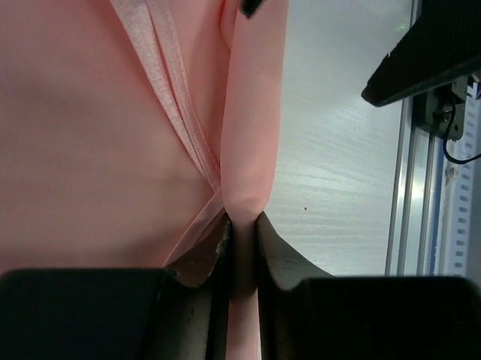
The approach depth from the fingertips to the pink fabric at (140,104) is about 3 cm.
Compared with the jaws, the pink fabric is off to the left.
